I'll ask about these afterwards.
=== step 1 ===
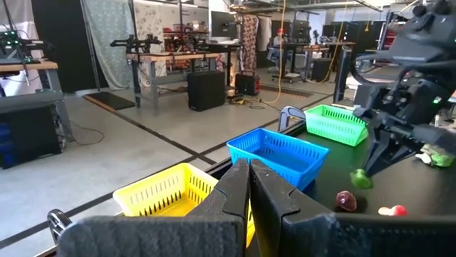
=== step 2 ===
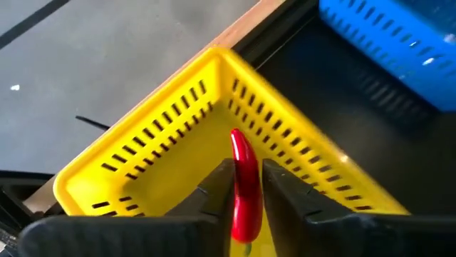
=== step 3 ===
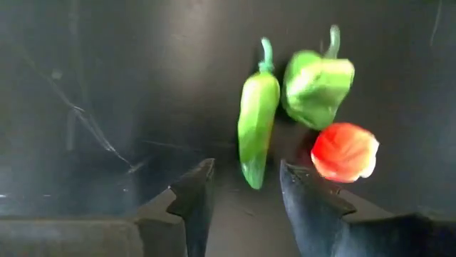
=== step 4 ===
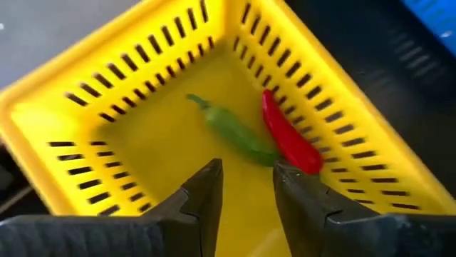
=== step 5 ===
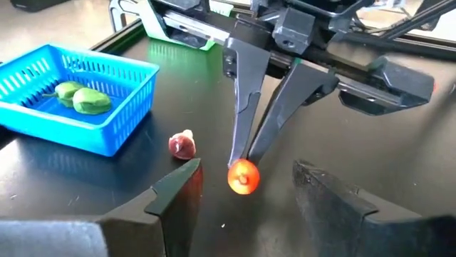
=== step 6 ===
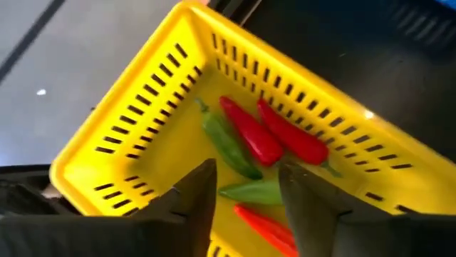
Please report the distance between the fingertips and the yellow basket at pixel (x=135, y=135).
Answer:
about 3.1 inches
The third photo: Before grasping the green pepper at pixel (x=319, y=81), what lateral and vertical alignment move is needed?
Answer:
right 1.0 inches, then up 1.7 inches
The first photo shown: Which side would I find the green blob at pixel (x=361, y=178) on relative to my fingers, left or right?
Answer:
right
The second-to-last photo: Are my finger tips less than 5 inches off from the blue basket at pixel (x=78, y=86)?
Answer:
no
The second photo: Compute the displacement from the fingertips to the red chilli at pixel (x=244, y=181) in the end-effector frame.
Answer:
left 0.1 inches, then down 0.0 inches, then back 0.3 inches
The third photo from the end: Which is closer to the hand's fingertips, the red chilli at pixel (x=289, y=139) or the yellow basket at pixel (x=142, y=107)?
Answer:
the red chilli
